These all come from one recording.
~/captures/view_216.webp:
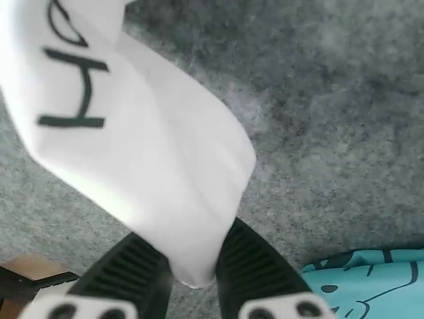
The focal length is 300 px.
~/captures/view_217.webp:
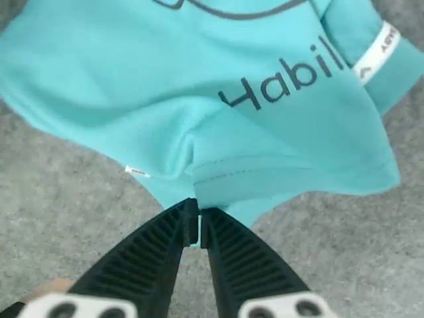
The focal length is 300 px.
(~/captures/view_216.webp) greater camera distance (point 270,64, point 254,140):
Point 254,140
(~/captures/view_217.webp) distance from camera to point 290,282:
3.4 inches
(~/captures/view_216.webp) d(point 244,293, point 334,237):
5.4 inches
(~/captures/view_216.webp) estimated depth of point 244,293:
3.4 inches
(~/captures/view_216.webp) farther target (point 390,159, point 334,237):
Point 334,237
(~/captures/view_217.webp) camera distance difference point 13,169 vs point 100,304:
4.7 inches
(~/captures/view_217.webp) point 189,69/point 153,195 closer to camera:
Point 189,69
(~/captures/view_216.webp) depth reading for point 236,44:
5.6 inches
